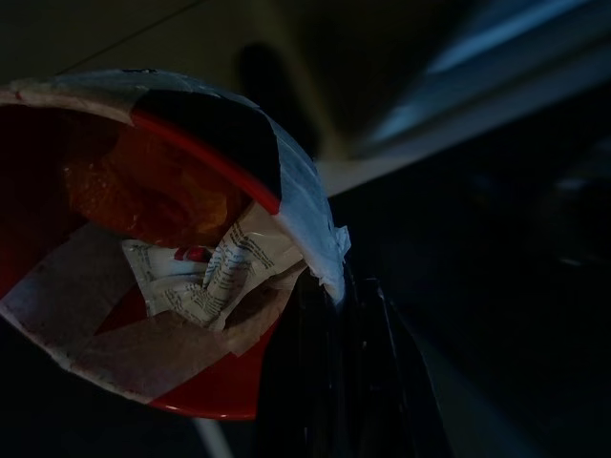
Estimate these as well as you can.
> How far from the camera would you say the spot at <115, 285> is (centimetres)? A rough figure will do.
17 cm
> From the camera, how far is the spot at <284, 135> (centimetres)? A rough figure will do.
10 cm
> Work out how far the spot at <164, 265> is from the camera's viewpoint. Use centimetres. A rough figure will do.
16 cm
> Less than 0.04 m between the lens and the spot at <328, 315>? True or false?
false
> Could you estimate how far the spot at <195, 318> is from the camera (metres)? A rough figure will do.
0.15 m
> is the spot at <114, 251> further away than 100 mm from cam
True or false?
true
